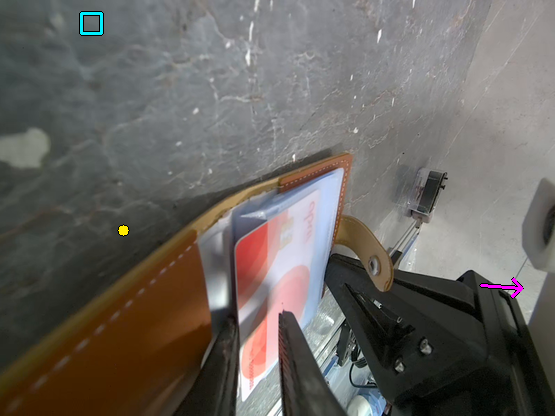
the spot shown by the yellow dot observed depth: 57 millimeters
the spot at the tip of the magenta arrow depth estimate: 505 millimeters
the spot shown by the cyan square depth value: 40 millimeters
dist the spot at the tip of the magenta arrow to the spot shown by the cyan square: 716 millimeters
